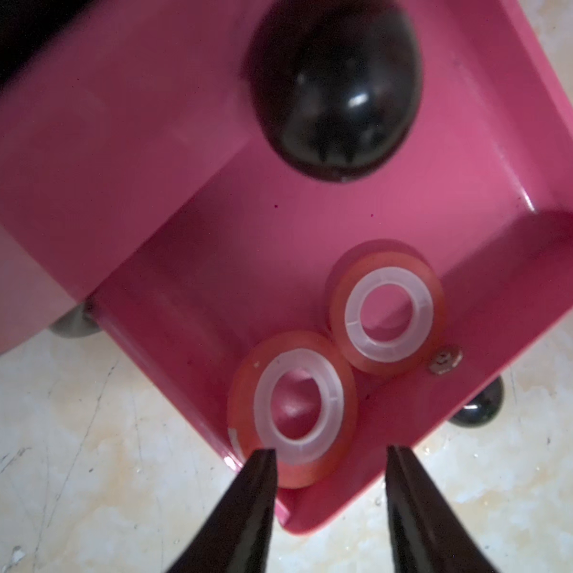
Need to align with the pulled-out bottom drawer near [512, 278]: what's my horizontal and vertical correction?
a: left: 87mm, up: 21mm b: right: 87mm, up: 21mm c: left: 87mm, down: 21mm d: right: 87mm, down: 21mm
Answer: b
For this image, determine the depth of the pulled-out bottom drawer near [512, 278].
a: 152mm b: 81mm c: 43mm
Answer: a
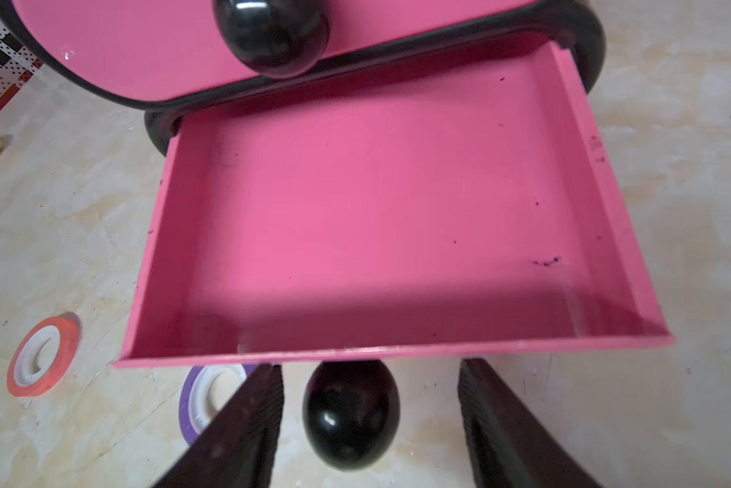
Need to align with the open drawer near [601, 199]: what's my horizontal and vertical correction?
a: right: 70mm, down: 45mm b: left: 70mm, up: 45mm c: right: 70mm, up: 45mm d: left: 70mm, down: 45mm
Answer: c
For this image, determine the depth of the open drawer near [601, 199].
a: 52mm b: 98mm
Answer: b
